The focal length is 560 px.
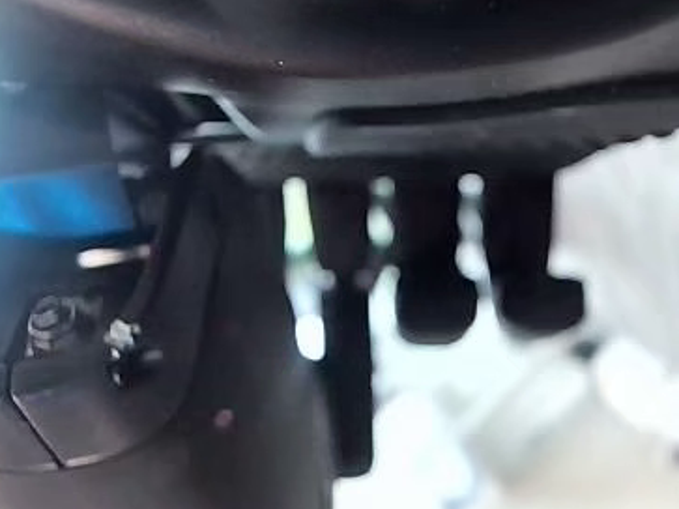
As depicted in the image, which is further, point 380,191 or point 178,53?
point 380,191

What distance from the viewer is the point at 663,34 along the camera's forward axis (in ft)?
0.168

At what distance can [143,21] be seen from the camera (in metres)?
0.047

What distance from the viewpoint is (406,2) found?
0.051 m

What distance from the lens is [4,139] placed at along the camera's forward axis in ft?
0.181

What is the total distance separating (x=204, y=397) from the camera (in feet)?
0.194

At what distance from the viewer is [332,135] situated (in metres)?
0.061

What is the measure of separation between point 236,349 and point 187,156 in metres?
0.023

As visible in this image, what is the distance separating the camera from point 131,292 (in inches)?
2.23

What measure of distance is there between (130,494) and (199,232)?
0.095 ft

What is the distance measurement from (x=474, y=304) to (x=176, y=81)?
0.083 metres

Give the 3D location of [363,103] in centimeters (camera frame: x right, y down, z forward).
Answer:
(0.2, -1.5, 5.6)

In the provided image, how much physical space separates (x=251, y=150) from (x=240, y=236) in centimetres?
1.0

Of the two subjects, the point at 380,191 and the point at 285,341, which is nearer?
the point at 285,341

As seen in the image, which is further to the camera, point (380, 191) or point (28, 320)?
point (380, 191)

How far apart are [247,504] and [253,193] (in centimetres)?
3.9

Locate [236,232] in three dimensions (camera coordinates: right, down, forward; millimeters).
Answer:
(-13, -3, 68)

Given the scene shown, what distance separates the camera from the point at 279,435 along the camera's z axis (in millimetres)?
71

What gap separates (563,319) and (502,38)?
81mm

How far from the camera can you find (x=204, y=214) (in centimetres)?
6.4

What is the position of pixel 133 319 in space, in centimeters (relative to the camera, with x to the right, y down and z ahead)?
(-2.0, 0.6, 5.4)

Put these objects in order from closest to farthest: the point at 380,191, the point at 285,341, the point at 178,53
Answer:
the point at 178,53
the point at 285,341
the point at 380,191

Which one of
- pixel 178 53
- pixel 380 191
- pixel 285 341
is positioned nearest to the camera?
pixel 178 53
